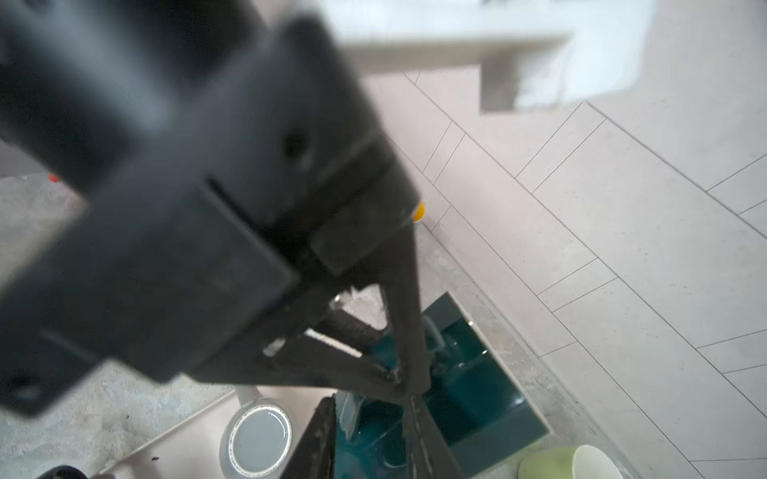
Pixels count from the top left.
Gripper needs to go left or right to reach the light green mug?
[1] right
[2] left
-> 1
Please estimate how far the light green mug lies ahead of the gripper tips along its pointing axis.
[1] 8.9 cm
[2] 13.7 cm
-> 2
